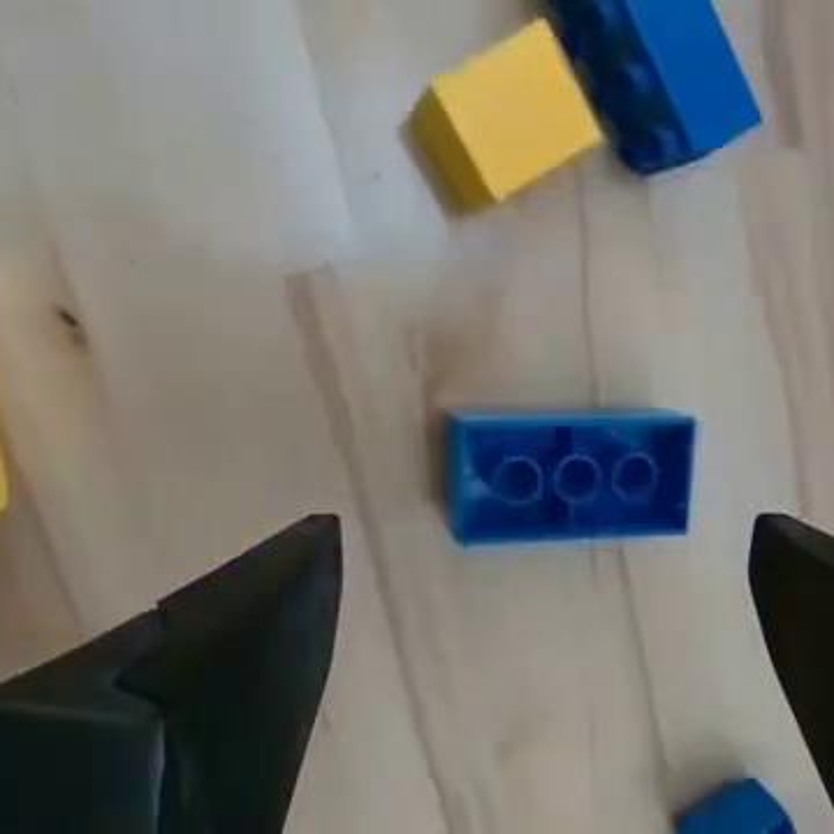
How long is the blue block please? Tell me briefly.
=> 66 mm or so.
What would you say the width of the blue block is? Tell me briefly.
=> Somewhere near 34 mm.
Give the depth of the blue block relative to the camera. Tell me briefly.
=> Maybe 196 mm.
